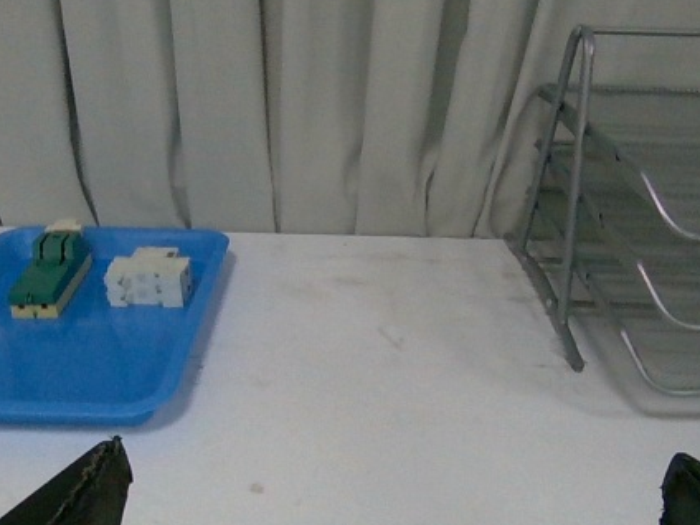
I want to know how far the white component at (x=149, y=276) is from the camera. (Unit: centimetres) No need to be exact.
63
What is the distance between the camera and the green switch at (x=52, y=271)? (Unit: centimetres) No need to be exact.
65
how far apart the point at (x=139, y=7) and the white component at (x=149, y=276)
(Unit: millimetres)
268
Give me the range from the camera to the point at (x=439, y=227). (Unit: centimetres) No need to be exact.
81
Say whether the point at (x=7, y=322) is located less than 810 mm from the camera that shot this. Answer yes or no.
yes
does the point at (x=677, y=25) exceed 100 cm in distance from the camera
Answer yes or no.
no
